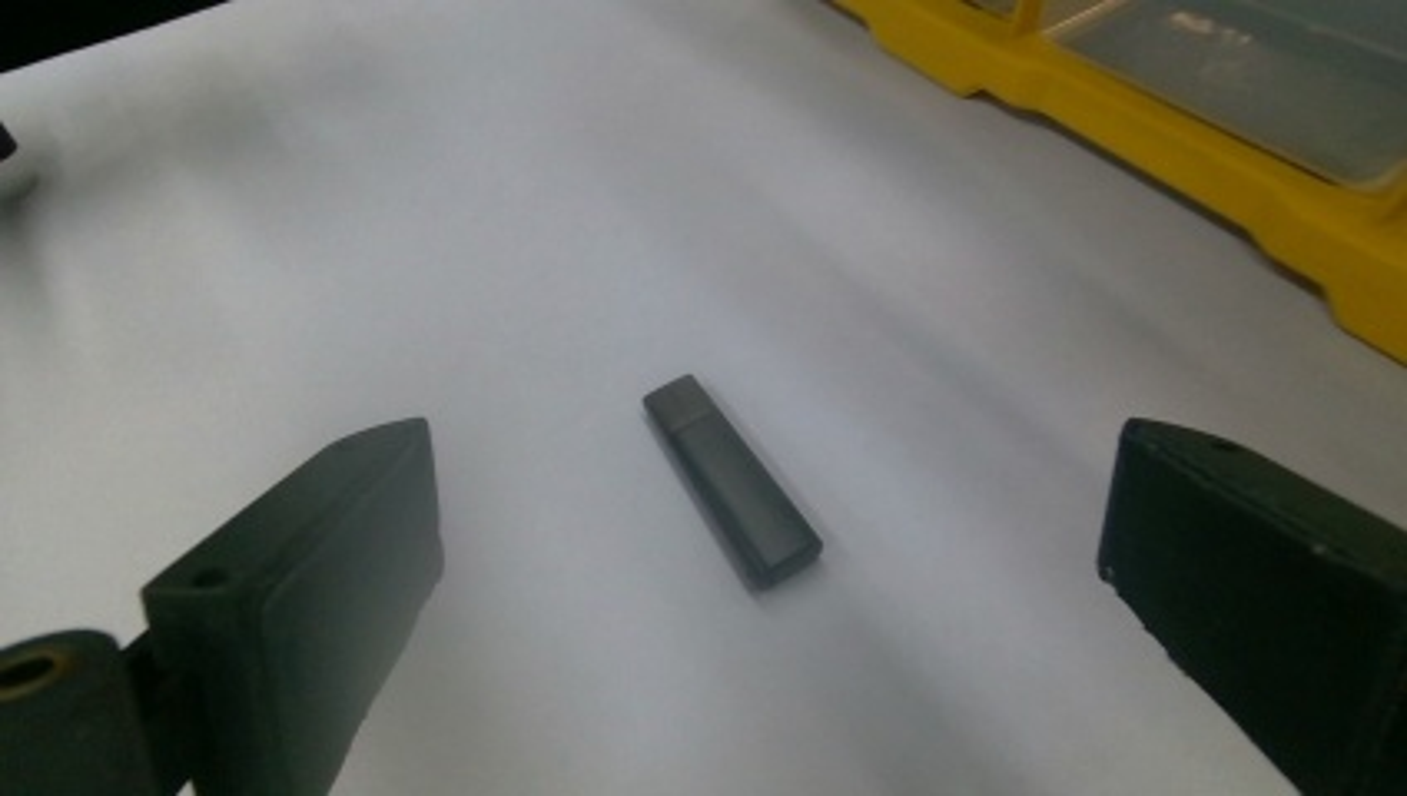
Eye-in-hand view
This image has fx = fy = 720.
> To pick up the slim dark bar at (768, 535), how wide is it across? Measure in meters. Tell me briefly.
roughly 0.017 m
